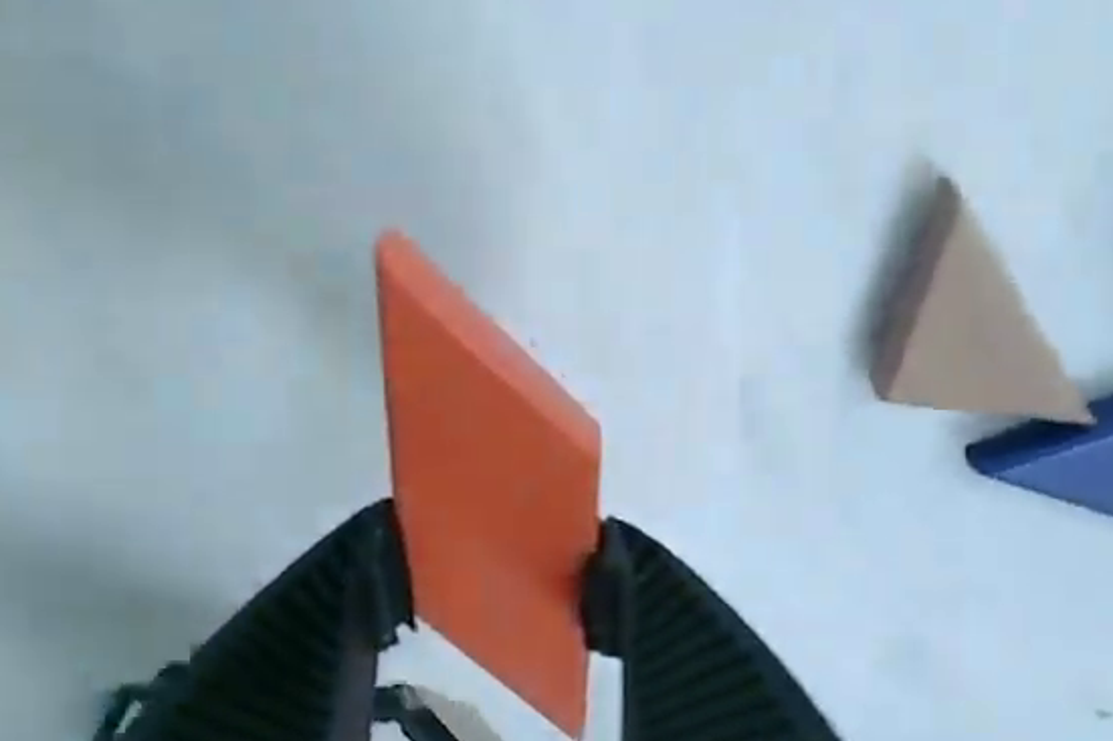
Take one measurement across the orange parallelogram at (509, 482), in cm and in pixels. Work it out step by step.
Physical span ~ 2.7 cm
Endpoints: (392, 492), (599, 476)
Apparent span = sqrt((599 - 392)**2 + (492 - 476)**2) = 208 px
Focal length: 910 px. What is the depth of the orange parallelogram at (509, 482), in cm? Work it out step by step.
Depth = focal length * physical span / apparent span = 910 * 2.7 / 208 = 11.8 cm
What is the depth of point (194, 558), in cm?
18.8
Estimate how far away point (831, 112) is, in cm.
12.8
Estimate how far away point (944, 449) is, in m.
0.15
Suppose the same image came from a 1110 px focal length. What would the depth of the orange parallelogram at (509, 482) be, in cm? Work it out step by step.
Depth = focal length * physical span / apparent span = 1110 * 2.7 / 208 = 14.4 cm
